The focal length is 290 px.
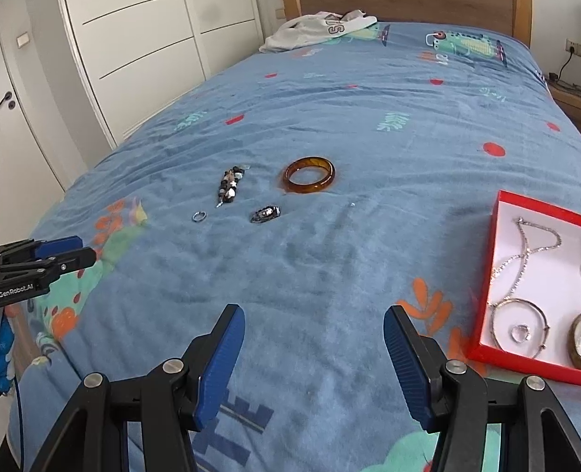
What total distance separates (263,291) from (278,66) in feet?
3.236

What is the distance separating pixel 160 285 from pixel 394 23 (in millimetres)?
1552

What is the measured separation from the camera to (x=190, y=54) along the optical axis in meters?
1.333

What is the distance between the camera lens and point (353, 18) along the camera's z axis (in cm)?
114.7

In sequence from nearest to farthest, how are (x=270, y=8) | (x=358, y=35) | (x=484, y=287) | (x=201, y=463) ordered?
(x=201, y=463) → (x=484, y=287) → (x=358, y=35) → (x=270, y=8)

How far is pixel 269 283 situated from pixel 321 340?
0.286 feet

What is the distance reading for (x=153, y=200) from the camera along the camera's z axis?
0.471m

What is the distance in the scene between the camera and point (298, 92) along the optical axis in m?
0.686

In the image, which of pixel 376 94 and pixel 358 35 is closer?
pixel 376 94

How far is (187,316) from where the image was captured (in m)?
0.299

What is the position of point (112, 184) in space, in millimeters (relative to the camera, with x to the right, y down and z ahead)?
(-433, -123, 591)

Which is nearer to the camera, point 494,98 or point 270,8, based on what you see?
point 494,98

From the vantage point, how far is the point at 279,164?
44.9 cm

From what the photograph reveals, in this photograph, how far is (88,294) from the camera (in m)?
0.359

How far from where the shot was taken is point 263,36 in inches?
72.02

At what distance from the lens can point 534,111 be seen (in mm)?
504

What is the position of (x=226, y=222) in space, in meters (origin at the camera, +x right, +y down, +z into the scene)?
(-0.089, -0.019, 0.392)

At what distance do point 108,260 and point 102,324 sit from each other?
12.5 centimetres

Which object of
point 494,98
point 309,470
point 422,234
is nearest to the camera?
point 309,470

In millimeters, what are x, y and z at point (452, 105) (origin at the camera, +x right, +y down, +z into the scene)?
(368, -306, 538)

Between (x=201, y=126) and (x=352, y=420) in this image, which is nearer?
(x=352, y=420)

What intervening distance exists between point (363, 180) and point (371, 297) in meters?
0.185

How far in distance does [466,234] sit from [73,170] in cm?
198.7
